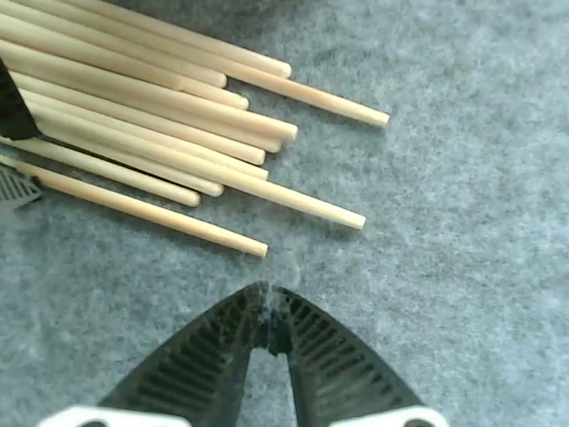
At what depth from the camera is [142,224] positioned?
0.146 metres

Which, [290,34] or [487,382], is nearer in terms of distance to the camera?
[487,382]

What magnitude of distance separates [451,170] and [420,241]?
0.027m

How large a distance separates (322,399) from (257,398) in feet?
0.194

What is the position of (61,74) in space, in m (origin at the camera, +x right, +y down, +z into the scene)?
(-0.081, -0.051, 0.152)

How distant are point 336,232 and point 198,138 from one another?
0.058 meters

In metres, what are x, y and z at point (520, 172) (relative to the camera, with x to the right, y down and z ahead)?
(0.080, -0.014, 0.137)

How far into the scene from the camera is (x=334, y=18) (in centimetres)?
15.2

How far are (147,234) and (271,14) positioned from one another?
0.307 ft

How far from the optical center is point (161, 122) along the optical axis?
0.479 feet

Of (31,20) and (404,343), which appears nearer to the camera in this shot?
(404,343)

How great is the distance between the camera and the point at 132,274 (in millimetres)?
143

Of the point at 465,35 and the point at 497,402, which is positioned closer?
the point at 497,402

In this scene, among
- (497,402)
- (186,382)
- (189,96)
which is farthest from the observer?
(189,96)

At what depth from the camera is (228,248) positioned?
0.465 feet

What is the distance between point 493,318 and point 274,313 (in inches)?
2.85

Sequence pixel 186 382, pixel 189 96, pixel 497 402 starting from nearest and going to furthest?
pixel 186 382 → pixel 497 402 → pixel 189 96

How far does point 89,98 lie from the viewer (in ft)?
0.491

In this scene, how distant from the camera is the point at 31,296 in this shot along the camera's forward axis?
0.471ft

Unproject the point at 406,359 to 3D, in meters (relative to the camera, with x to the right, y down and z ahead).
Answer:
(0.039, 0.047, 0.131)

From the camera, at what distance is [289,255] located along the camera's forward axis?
0.457 feet

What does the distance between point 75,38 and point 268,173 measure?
9.0 centimetres

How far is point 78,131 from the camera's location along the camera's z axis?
5.83 inches
